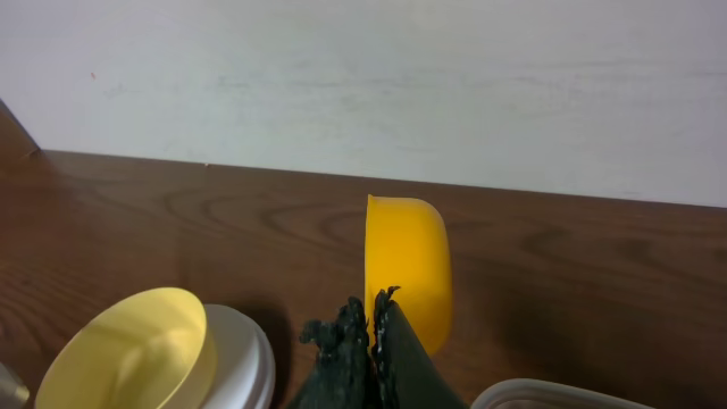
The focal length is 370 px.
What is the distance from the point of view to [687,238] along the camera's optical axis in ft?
1.19

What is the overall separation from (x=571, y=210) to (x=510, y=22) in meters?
0.22

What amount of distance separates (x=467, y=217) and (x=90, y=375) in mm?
389

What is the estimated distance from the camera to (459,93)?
1.380 ft

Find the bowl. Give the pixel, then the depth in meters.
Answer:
[130, 348], 0.310 meters

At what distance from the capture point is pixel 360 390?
6.1cm

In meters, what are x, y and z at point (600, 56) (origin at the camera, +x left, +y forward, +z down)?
(-0.233, 0.355, -0.142)

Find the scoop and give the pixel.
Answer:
(411, 267)

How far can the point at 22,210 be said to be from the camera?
63.5 centimetres

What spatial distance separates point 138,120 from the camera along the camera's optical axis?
652 millimetres

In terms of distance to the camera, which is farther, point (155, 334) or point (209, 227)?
point (209, 227)

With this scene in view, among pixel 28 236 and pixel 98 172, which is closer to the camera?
pixel 28 236

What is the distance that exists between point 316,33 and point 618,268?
16.03 inches

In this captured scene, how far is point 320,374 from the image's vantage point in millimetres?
67

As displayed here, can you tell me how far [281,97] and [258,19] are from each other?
98 millimetres

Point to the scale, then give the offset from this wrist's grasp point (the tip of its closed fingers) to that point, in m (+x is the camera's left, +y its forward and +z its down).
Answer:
(247, 362), offset (0.089, 0.196, 0.093)

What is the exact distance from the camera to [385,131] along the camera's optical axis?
18.96 inches

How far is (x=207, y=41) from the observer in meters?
0.50

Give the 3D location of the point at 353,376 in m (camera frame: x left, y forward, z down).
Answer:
(0.001, 0.065, 0.031)

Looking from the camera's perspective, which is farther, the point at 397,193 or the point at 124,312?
the point at 397,193
